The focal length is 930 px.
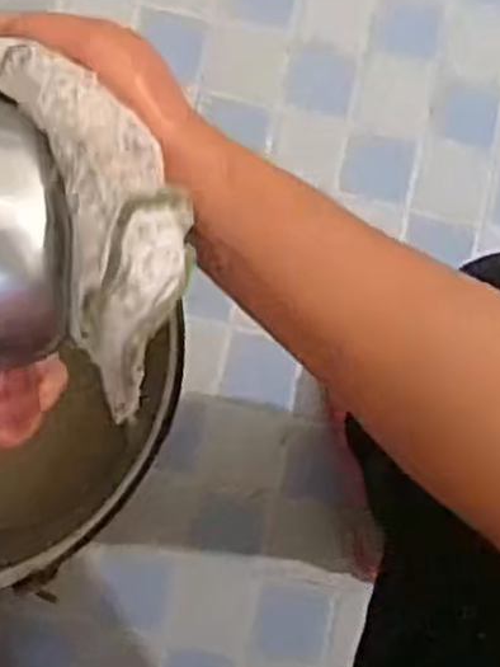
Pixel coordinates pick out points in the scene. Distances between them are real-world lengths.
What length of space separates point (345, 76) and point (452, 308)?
0.629 meters

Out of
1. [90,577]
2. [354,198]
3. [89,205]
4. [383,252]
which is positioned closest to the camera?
[89,205]

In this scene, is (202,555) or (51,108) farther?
(202,555)

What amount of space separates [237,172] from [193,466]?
510 millimetres

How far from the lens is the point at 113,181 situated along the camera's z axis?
13.30 inches

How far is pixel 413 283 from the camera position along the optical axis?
0.381 metres

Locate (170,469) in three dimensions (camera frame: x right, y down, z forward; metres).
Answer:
(-0.073, 0.125, 0.848)

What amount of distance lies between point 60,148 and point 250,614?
0.602 m

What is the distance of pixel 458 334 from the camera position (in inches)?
14.68

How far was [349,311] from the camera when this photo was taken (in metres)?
0.383

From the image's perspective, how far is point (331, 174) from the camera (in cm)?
93.6

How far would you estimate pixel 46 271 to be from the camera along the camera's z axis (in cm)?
35.4

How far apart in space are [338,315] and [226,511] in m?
0.500

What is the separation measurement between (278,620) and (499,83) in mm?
564

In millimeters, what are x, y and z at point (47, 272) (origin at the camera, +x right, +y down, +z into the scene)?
(-77, -23, 354)

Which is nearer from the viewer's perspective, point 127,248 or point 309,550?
point 127,248

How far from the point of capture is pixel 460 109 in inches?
37.47

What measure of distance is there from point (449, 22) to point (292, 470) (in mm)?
471

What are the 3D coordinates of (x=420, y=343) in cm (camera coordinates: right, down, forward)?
(6.8, 0.5, 37.8)

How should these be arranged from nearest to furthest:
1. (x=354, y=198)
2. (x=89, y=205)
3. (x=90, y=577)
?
(x=89, y=205) < (x=90, y=577) < (x=354, y=198)

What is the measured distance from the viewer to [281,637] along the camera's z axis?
0.841 m

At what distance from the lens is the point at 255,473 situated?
0.851m

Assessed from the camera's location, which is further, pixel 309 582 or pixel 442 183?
pixel 442 183
